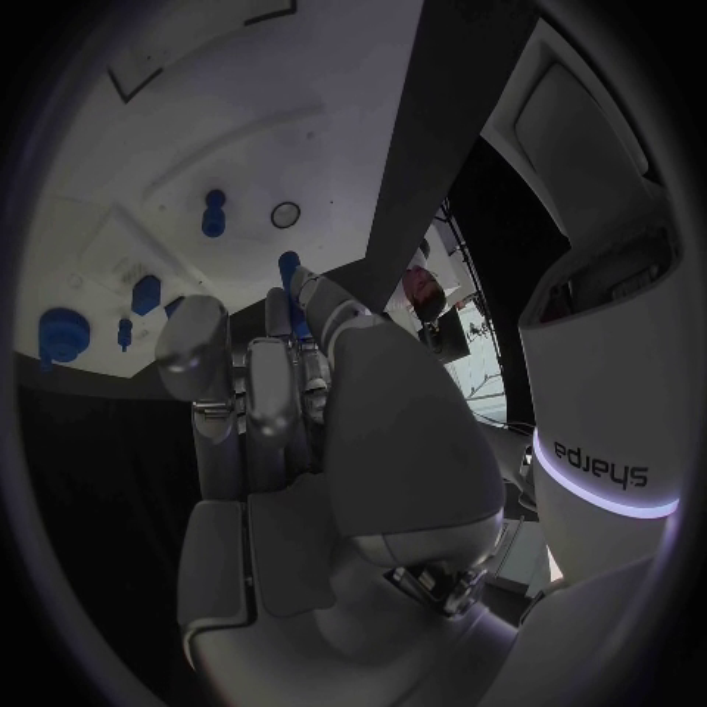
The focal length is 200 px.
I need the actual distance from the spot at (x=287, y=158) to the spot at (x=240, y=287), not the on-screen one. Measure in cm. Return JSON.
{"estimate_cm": 12}
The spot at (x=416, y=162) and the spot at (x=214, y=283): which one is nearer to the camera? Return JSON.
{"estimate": "spot at (x=416, y=162)"}
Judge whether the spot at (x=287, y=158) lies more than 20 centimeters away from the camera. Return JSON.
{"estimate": false}
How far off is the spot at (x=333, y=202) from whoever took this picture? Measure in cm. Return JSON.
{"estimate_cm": 14}
